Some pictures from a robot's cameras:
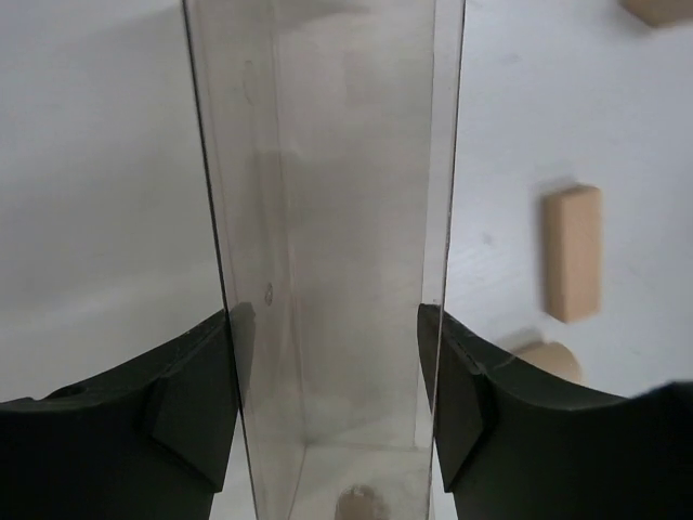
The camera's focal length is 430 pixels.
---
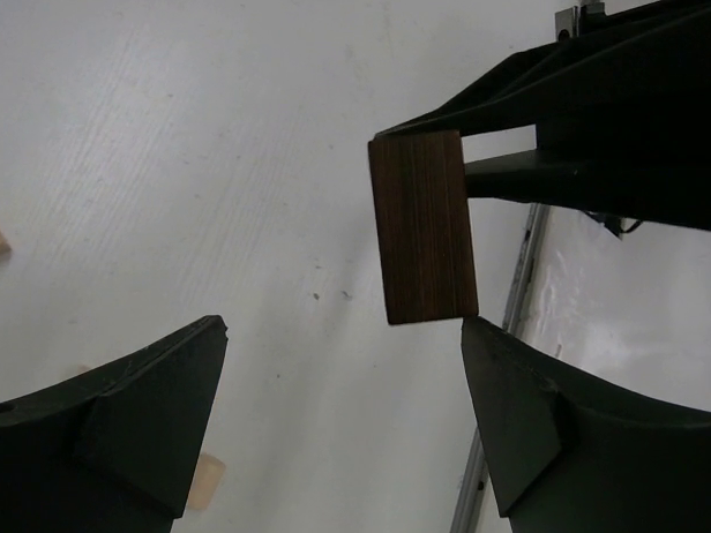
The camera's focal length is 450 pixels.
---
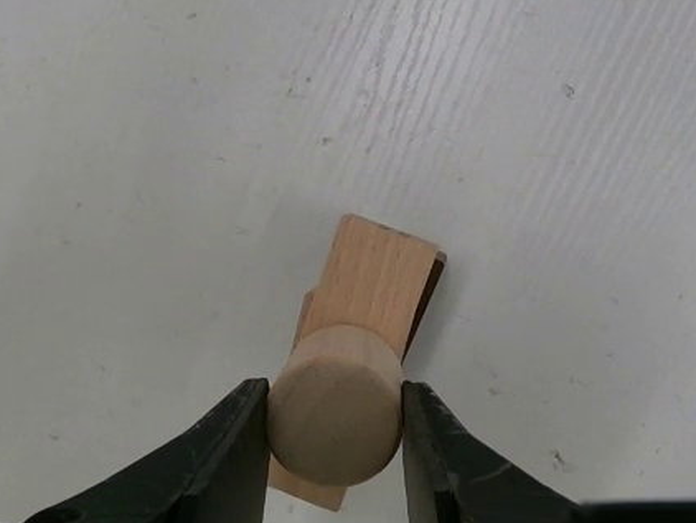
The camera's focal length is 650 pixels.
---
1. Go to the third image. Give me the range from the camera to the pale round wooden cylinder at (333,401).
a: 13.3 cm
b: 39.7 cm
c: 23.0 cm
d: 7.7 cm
a: 13.3 cm
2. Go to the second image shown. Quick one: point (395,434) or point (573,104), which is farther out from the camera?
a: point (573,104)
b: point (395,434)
b: point (395,434)
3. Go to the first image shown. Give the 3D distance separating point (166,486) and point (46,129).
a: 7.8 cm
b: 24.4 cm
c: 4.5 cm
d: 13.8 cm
d: 13.8 cm
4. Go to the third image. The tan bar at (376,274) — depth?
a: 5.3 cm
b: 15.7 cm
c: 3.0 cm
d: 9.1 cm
b: 15.7 cm
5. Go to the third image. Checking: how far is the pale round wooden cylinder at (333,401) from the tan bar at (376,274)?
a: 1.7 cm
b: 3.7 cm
b: 3.7 cm
